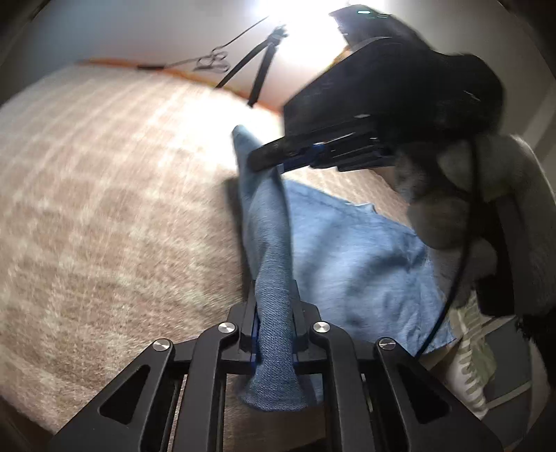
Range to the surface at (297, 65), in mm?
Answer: Roughly 425 mm.
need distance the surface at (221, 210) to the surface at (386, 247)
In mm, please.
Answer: Best guess: 266 mm.
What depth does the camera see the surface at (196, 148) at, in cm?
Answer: Approximately 24 cm.
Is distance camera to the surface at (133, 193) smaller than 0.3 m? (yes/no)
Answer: yes
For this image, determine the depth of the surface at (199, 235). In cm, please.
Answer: It's about 17 cm away.
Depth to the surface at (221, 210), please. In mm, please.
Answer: It's 201 mm away.
